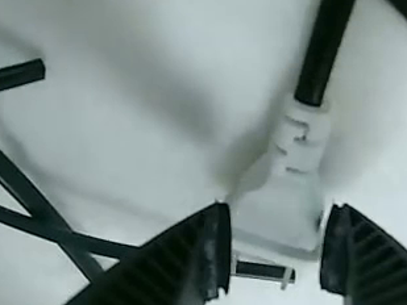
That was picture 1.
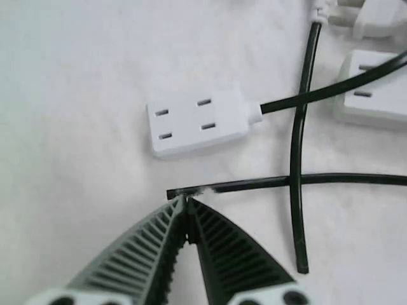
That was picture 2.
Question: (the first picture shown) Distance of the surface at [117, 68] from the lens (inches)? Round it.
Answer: 5

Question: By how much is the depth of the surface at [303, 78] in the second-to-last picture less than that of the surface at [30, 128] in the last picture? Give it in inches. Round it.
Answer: 2

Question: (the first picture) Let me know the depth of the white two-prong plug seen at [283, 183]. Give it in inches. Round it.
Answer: 5

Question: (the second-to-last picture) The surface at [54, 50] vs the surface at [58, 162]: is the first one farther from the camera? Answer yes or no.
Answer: no

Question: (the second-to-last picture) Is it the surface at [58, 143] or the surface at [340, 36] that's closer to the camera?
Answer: surface at [340, 36]

